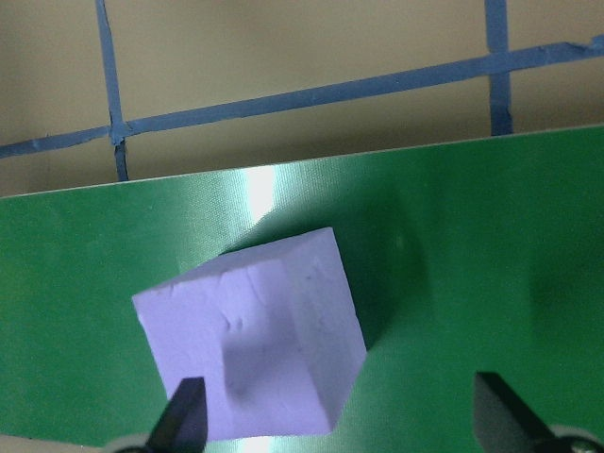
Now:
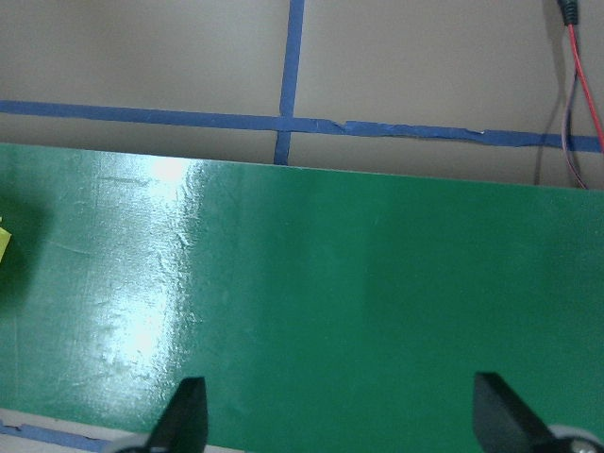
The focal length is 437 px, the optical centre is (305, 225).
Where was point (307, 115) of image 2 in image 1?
[530, 44]
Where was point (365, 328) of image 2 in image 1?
out of view
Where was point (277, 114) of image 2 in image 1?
[486, 53]
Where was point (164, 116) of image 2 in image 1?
[331, 93]
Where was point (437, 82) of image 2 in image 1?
out of view
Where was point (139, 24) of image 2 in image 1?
out of view
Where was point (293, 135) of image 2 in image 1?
[513, 76]
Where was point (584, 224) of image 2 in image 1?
out of view
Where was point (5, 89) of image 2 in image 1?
[139, 105]
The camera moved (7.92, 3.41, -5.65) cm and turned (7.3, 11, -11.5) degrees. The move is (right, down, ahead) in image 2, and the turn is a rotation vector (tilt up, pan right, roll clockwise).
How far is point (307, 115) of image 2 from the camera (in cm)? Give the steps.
In image 1: (530, 44)
Lens distortion: small
Corrected for the turn = (530, 44) rotated by (-7.3, -11, 11.5) degrees = (449, 152)
Shift in x = 449 - 307 = 142 px
Pixels from centre = 449 - 305 = 144 px
Depth = (focal length × move right - pixels from centre × move ahead) / shift = (437 × 7.92 - 144 × (-5.65)) / 142 = (3461.04 - (-813.6)) / 142 = 4274.64 / 142 = 30.1 cm
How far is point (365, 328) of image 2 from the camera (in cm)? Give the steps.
In image 1: out of view, so can't triangulate
Depth ≈ 22.3 cm
